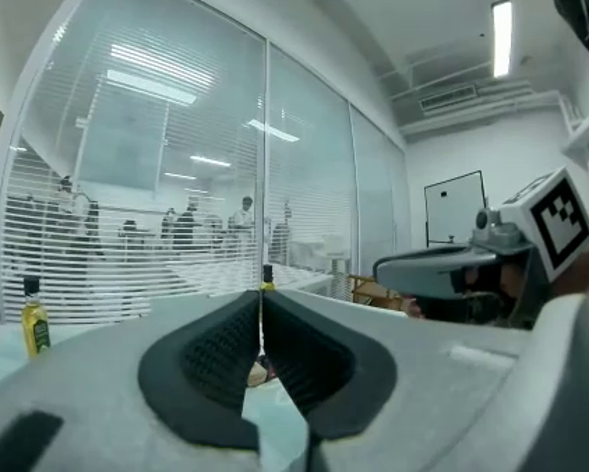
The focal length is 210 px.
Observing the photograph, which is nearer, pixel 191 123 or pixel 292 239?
pixel 191 123

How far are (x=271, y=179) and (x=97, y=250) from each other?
0.86m

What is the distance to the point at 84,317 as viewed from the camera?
51.8 cm

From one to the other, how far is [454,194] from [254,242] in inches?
104.74

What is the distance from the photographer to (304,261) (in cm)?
131.1

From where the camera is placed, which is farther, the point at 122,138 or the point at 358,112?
the point at 358,112

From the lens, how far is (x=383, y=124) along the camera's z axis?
2346 mm

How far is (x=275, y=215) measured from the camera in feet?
3.67

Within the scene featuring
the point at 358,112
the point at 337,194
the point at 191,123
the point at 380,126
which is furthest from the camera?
the point at 380,126

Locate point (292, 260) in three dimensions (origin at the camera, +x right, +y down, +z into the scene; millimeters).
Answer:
(-11, 141, 1229)

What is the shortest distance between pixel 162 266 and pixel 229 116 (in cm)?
75.4

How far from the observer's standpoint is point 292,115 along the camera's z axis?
1.18 metres

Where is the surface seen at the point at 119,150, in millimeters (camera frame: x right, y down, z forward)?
(-640, -289, 565)

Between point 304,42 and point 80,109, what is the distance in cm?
163.7

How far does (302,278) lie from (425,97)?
301.4 cm

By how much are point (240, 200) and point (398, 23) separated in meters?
2.54

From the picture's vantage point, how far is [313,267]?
1.37 meters

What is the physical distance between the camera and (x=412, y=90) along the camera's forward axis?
7.744 ft

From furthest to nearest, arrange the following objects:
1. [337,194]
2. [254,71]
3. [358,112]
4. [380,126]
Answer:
1. [380,126]
2. [358,112]
3. [337,194]
4. [254,71]

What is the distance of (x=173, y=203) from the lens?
753 millimetres

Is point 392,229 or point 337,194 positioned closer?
point 337,194

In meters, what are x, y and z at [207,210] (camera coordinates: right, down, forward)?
(-0.378, -0.104, 0.862)

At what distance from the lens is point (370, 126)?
2.06 metres
